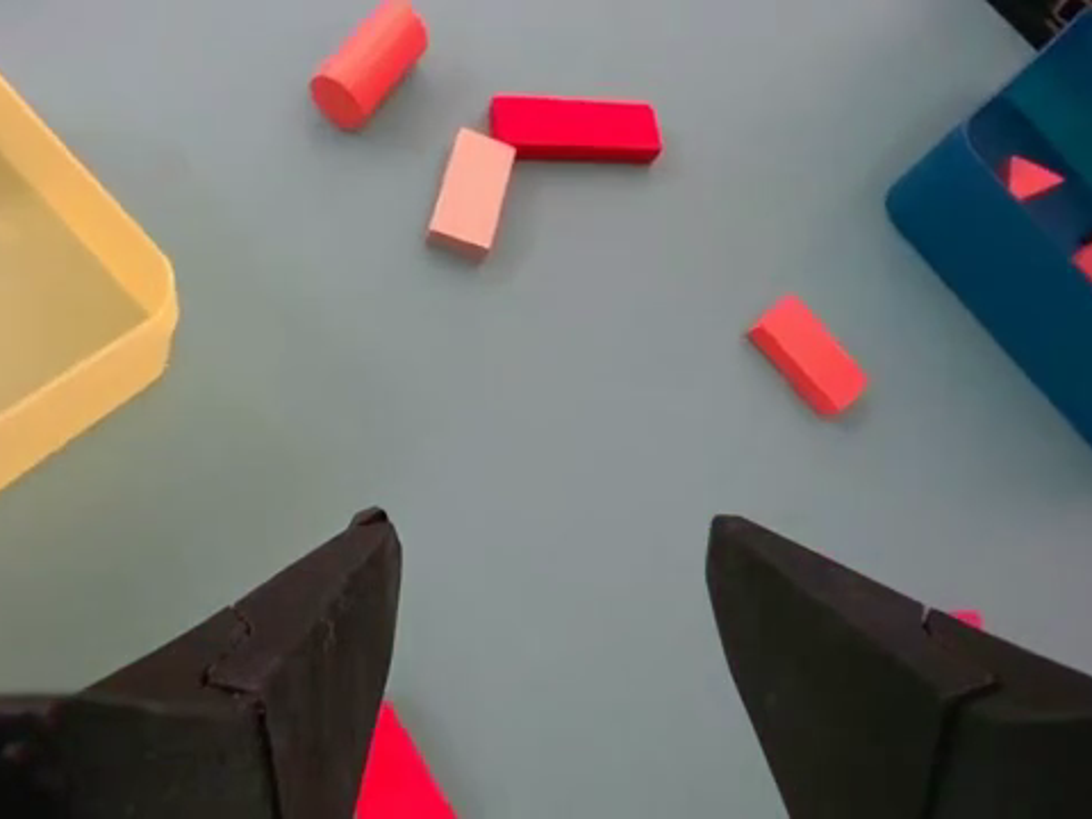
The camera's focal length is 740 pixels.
> More than 2 centimeters wide: is that true of the red bar at (574, 130)?
Yes
> please estimate depth for the salmon bar at (472, 187)
Tell me briefly.
The depth is 34.9 centimeters.
> will need to grip the salmon bar at (472, 187), how wide is it
Tell me briefly.
It measures about 3.0 centimeters.
> How wide do my fingers need to spread to hold the orange bar at (804, 356)? Tell me briefly.
Around 3.5 centimeters across.
> the depth at the orange bar at (804, 356)? Tell me briefly.
Roughly 37.4 centimeters.
> length the orange bar at (804, 356) please
Tell me briefly.
Estimated 6.6 centimeters.
